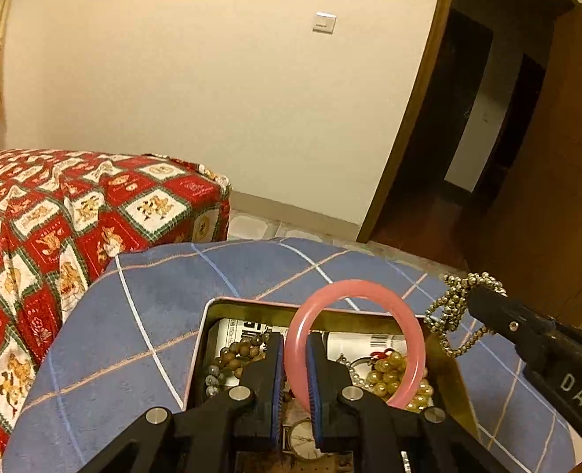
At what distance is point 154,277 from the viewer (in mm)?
230

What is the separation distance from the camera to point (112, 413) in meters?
0.13

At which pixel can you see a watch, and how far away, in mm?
(304, 438), 141 mm

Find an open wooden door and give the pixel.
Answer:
[574,165]

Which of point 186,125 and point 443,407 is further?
point 186,125

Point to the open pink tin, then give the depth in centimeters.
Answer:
(200, 350), 15.8 centimeters

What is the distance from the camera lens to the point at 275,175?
1.35 metres

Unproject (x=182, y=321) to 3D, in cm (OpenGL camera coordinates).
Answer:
(-9.2, -6.9, -20.6)

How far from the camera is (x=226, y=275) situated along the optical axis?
0.26 meters

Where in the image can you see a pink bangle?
(403, 314)

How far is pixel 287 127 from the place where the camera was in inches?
47.21

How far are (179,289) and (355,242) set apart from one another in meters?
1.33

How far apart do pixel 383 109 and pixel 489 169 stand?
234.5 cm

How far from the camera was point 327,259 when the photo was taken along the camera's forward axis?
0.30 metres

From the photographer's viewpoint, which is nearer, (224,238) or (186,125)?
(224,238)

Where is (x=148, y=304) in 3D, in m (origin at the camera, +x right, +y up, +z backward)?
(-0.124, -0.056, -0.206)

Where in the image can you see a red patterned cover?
[26, 213]

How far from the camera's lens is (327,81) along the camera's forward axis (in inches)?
41.29

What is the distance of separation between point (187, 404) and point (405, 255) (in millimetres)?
1556

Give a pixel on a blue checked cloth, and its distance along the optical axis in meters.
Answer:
(123,332), 0.178 meters

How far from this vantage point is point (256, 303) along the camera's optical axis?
18.9 centimetres

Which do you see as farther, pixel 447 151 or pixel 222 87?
pixel 447 151

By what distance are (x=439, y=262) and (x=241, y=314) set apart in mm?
1636
